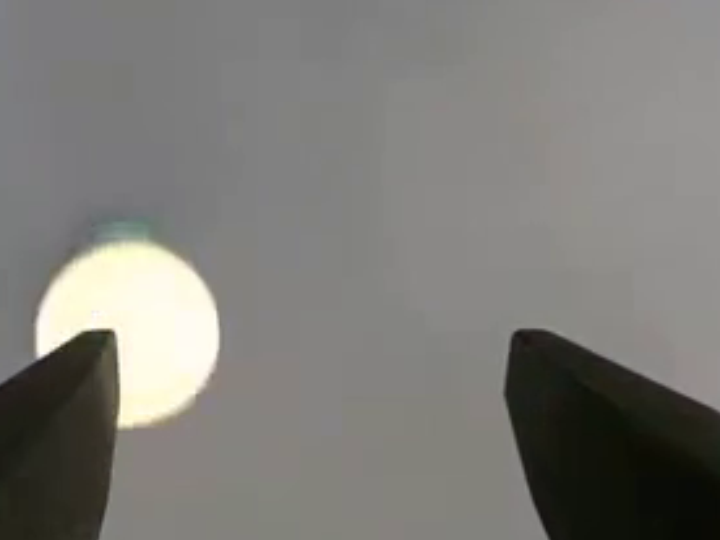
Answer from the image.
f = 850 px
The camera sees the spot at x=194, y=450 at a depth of 18 cm.
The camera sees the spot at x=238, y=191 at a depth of 17 cm.
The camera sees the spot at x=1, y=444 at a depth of 7 cm.
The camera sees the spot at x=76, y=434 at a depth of 8 cm.
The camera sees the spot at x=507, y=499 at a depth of 20 cm.
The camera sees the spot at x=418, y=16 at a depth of 18 cm.
